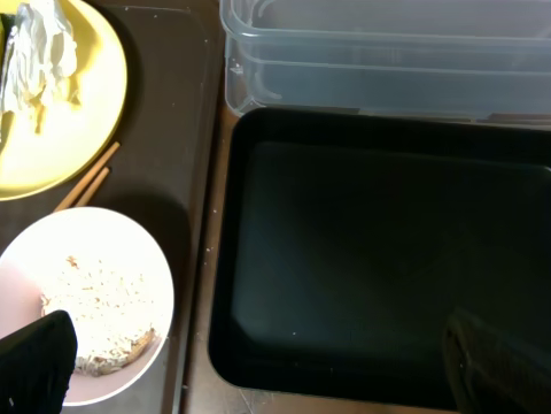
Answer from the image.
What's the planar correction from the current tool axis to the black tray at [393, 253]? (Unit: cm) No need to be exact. Right: 11 cm; down: 8 cm
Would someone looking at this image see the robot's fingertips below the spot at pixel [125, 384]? No
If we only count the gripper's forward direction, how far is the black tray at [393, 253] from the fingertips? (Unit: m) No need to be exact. ~0.17 m
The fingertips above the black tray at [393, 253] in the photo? No
